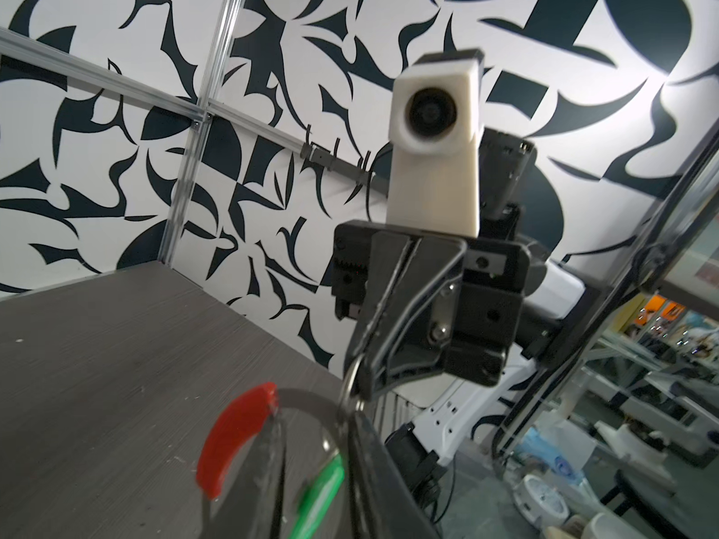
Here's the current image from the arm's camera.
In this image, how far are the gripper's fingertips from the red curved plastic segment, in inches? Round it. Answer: Around 1 in
